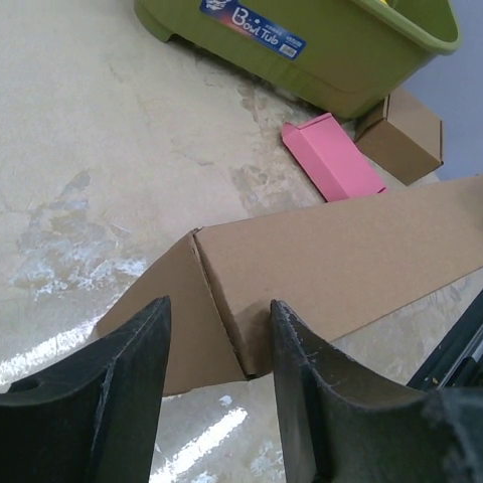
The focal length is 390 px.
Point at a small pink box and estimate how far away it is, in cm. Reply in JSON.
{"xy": [336, 166], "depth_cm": 47.4}
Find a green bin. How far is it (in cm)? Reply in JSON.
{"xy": [340, 54], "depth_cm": 43.7}
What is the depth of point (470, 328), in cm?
51.8
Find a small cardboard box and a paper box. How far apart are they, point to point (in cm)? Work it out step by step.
Small cardboard box: pixel (398, 135), depth: about 52.4 cm
Paper box: pixel (349, 261), depth: about 18.1 cm
Offset in the image plane: about 22.4 cm
Depth offset = 52.4 - 18.1 = 34.3 cm
Total distance = sqrt(offset in the image plane^2 + depth offset^2) = sqrt(22.4^2 + 34.3^2) = 41.0 cm
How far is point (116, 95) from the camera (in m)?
0.392
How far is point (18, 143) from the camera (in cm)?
32.3
